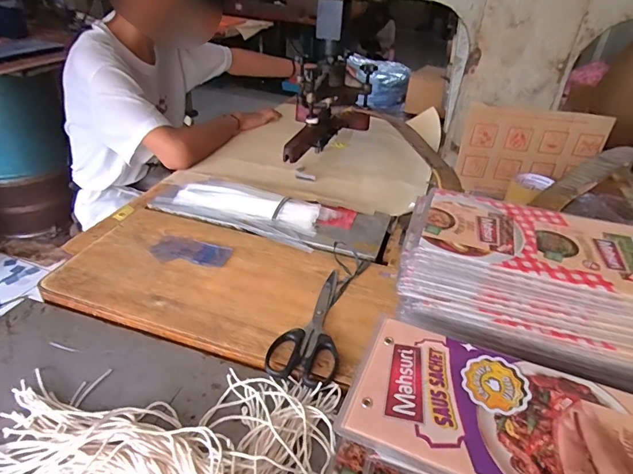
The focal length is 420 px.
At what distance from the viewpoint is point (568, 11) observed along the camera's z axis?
65.1 cm

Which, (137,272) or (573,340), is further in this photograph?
(137,272)

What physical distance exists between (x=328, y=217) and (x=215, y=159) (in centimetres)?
31.2

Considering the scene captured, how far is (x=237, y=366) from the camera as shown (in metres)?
0.459

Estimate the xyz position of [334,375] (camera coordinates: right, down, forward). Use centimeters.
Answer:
(1.9, 14.5, 43.4)

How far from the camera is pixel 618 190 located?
86.3 cm

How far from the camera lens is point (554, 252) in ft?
1.266

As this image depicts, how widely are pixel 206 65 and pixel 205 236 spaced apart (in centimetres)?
75.5

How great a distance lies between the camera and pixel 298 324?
1.664ft

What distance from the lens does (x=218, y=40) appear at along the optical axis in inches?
94.32

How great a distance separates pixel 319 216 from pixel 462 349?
36.2 cm

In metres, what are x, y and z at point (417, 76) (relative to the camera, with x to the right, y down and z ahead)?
(0.289, -0.461, 1.196)

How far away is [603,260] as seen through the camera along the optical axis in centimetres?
37.7

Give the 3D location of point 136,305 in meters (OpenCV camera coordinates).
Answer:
(-0.220, 0.084, 0.511)

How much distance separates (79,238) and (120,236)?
57 millimetres

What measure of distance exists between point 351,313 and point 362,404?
7.98 inches

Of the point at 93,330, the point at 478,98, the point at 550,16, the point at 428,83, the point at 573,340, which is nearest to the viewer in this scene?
the point at 573,340

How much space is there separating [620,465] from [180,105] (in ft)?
3.888

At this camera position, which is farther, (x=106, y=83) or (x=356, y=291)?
(x=106, y=83)

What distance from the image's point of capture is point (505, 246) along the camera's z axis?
392 mm

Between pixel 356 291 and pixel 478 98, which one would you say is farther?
pixel 478 98

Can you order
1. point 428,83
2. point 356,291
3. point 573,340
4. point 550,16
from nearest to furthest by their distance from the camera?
point 573,340
point 356,291
point 550,16
point 428,83

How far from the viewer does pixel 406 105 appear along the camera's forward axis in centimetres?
122.5
